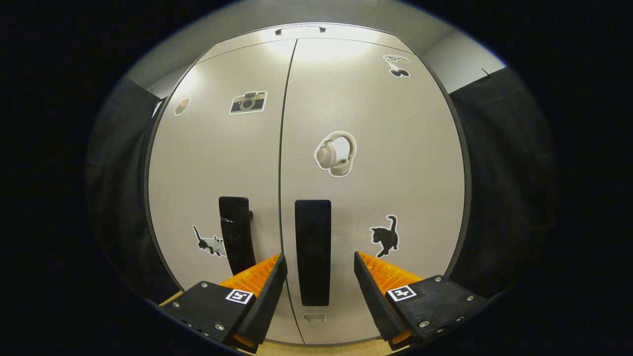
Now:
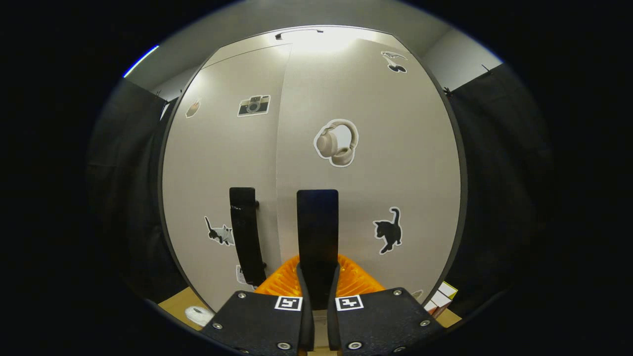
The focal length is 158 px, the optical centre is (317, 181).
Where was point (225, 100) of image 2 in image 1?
[217, 97]
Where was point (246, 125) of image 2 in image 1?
[238, 124]
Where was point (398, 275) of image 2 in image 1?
hidden
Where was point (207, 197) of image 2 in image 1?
[196, 204]
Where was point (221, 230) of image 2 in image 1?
[212, 241]
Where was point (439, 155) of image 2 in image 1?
[443, 162]
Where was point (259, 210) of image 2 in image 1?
[253, 220]
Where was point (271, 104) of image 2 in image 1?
[267, 101]
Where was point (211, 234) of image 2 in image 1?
[201, 244]
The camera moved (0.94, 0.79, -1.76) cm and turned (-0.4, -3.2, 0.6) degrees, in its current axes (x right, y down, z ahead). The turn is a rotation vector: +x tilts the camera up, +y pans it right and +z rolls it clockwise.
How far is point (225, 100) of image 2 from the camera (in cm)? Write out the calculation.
In image 1: (217, 97)
Lens distortion: too large to triangulate
Depth by eye ≈ 19.5 cm
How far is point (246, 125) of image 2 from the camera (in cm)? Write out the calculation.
In image 1: (238, 124)
Lens distortion: too large to triangulate
Depth by eye ≈ 19.1 cm
